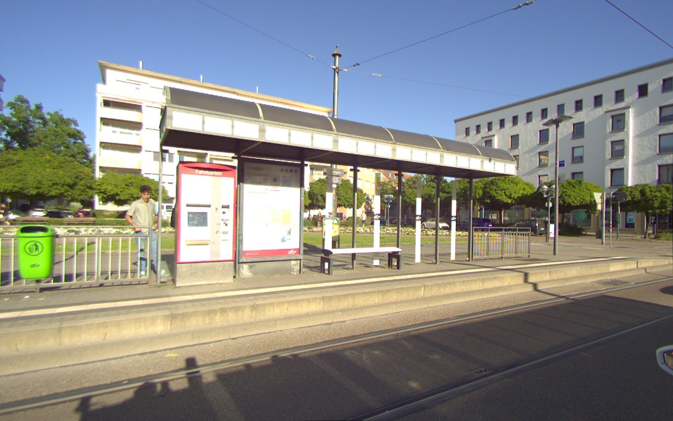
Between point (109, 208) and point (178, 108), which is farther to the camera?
point (109, 208)

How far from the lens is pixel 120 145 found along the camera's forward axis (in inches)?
1673

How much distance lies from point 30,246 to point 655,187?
4053 centimetres

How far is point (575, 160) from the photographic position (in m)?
43.6

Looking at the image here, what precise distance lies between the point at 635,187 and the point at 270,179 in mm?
37729

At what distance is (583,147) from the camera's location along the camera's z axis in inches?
1691

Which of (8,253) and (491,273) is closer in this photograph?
(8,253)

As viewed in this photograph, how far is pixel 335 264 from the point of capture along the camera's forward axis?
26.7ft

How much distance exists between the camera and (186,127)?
188 inches

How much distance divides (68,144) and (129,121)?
27533 mm

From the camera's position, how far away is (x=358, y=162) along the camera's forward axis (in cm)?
759

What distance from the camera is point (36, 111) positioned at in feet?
191

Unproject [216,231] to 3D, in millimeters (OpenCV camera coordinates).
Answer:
(-2035, 285, 5719)

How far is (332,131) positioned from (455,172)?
4.86 m

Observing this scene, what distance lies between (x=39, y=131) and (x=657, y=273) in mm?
80208

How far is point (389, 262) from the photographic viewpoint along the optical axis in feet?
27.0

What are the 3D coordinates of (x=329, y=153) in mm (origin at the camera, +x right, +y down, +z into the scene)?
(-209, -1234, 7405)

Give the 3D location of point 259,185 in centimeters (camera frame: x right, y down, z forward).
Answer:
(-152, -51, 656)

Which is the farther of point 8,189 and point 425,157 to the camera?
point 8,189

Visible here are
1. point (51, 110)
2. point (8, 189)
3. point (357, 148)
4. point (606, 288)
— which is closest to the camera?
point (357, 148)

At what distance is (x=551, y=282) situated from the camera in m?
7.72

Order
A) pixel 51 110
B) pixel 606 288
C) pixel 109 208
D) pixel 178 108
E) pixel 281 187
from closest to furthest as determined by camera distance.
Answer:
pixel 178 108 → pixel 281 187 → pixel 606 288 → pixel 109 208 → pixel 51 110

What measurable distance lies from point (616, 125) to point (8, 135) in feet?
285
